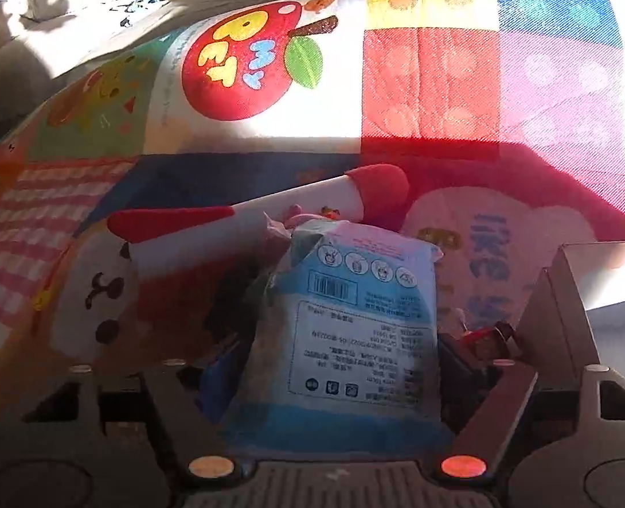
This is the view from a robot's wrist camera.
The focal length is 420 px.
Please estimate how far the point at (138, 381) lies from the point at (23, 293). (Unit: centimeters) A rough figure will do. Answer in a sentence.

The direct distance between the point at (138, 381) and the point at (23, 293) works out to 24 cm.

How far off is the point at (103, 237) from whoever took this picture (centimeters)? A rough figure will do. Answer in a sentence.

The camera sees the point at (103, 237) at a depth of 28 cm.

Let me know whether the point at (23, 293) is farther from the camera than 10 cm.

Yes.

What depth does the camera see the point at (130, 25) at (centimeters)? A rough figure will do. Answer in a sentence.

The point at (130, 25) sits 100 cm from the camera.

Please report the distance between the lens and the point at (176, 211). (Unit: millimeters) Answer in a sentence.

The point at (176, 211) has a depth from the camera of 217 mm.

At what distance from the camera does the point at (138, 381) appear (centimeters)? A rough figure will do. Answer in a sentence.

Along the camera's viewing axis, the point at (138, 381) is 9 cm out.

